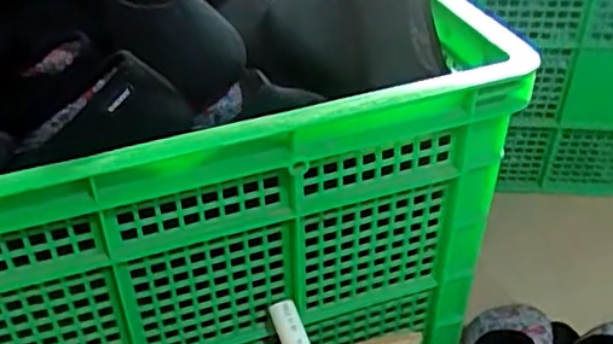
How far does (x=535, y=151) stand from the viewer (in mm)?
1278

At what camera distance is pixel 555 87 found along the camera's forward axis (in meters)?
1.20

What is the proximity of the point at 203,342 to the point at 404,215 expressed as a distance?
22.3 cm

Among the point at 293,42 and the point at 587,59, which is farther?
the point at 587,59

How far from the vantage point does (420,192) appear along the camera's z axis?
0.65 meters

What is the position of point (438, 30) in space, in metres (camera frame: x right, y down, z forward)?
(0.126, -0.136, 0.715)

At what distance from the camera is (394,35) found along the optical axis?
705mm

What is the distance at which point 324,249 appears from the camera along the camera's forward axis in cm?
65.2

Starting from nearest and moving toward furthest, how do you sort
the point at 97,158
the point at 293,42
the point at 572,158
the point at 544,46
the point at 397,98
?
the point at 97,158
the point at 397,98
the point at 293,42
the point at 544,46
the point at 572,158

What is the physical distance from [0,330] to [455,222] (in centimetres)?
42.3

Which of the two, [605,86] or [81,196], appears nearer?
[81,196]

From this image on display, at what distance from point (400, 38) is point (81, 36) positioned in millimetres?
302

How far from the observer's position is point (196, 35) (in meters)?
0.60

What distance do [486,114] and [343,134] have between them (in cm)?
13.0

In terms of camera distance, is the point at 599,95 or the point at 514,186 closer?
the point at 599,95

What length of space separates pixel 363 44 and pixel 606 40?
60.2 centimetres

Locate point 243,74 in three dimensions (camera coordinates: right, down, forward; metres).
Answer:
(-0.056, -0.086, 0.629)

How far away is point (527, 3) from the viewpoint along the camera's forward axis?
114.0cm

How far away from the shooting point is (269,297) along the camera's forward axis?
659 millimetres

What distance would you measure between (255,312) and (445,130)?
238 millimetres

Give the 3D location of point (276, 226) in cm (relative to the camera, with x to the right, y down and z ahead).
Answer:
(-2.6, 4.6, 60.2)

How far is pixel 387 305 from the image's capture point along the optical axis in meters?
0.73

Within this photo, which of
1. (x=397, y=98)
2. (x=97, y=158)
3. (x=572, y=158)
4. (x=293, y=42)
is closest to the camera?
(x=97, y=158)
